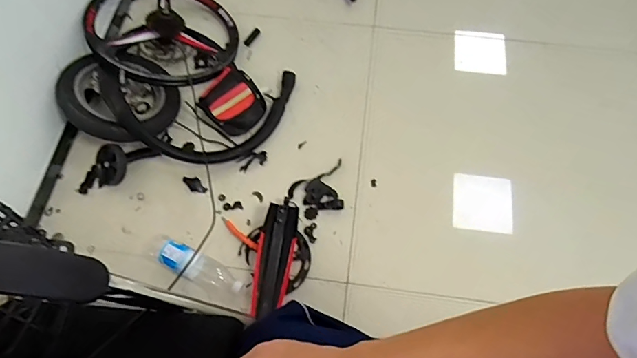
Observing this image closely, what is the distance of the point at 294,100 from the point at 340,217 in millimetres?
371

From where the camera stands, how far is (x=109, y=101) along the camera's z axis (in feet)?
3.44

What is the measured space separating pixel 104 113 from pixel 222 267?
1.660 feet

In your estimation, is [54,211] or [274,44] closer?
[54,211]

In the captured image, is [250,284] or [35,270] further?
[250,284]

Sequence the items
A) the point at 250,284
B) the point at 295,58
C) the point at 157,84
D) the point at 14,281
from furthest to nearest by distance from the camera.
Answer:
1. the point at 295,58
2. the point at 157,84
3. the point at 250,284
4. the point at 14,281

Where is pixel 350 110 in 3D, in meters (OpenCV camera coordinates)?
(0.089, -0.190, 1.177)

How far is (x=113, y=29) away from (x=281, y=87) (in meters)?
0.63

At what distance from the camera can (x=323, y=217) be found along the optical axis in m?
1.07

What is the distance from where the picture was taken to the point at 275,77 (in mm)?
1268

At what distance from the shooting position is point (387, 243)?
3.592ft

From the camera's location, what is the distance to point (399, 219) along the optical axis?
1.10m

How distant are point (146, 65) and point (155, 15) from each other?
0.14 metres

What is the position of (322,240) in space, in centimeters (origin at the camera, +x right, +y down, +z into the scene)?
(1.1, 15.3, 105.3)

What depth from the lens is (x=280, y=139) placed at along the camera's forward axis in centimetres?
117.5

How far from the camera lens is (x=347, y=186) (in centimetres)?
110.3

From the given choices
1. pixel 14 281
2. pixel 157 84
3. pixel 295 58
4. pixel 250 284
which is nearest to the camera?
pixel 14 281

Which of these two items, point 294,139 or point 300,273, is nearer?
point 300,273

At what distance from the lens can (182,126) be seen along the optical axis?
3.819 feet

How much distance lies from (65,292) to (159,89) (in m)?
0.87

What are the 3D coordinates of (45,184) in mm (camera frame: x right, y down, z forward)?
(-726, 14, 1130)

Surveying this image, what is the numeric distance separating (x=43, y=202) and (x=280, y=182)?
2.026 ft

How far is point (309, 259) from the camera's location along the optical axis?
3.379 ft
